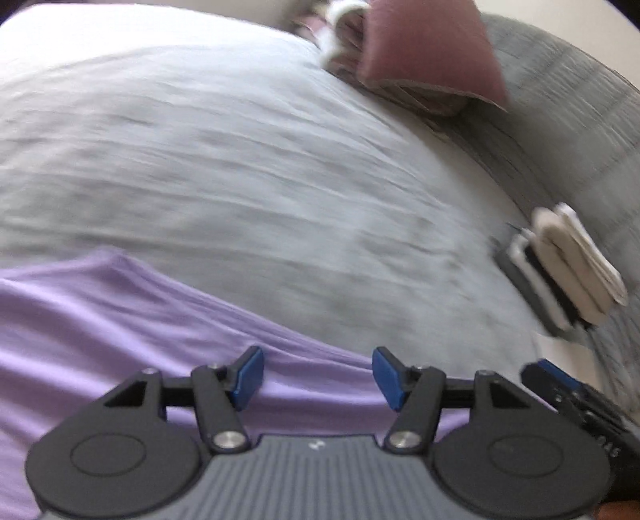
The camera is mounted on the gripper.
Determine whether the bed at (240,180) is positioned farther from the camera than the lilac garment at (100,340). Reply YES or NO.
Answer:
YES
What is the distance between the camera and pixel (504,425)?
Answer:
Looks like 2.3 inches.
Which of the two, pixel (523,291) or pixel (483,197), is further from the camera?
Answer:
Looks like pixel (483,197).
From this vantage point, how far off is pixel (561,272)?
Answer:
It's 13.6 inches away.
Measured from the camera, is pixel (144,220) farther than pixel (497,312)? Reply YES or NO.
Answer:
NO
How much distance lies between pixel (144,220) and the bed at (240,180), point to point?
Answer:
It comes to 4.0 inches.
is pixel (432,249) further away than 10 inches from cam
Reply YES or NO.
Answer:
YES
